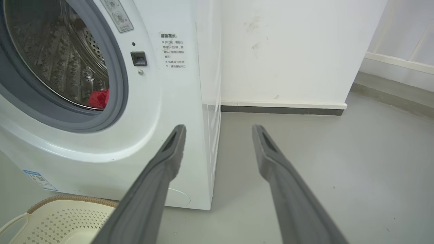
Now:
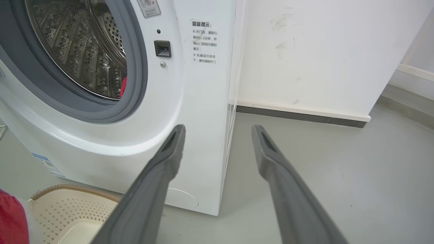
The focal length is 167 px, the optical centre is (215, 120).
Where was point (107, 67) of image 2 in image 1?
[91, 79]
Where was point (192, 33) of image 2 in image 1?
[162, 43]
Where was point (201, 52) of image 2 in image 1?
[171, 59]
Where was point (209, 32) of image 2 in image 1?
[175, 41]
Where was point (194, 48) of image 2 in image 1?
[165, 56]
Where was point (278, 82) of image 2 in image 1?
[258, 80]
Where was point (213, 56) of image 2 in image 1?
[183, 61]
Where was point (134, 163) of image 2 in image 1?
[123, 167]
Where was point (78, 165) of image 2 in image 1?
[70, 176]
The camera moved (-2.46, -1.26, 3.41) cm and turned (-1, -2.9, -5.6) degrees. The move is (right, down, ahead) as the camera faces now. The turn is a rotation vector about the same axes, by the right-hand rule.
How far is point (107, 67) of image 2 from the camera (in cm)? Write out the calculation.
Same point in image 1: (91, 79)
Lens distortion: small
With the camera's turn undone = (91, 79) rotated by (1, 2.9, 5.6) degrees = (108, 66)
Disparity in x = 108 - 107 = 1 px, too small to triangulate
Depth by eye ~ 62.7 cm
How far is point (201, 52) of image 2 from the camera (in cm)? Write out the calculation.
Same point in image 1: (171, 59)
Lens distortion: small
With the camera's turn undone = (171, 59) rotated by (1, 2.9, 5.6) degrees = (186, 53)
Disparity in x = 186 - 201 = -15 px
Pixels from centre = 186 - 215 = -29 px
Depth = (focal length * move right - pixels from centre * move ahead) / disparity = (167 * (-2.46) - (-29) * 3.41) / (-15) = (-410.82 - (-98.89)) / (-15) = -311.93 / (-15) = 20.8 cm
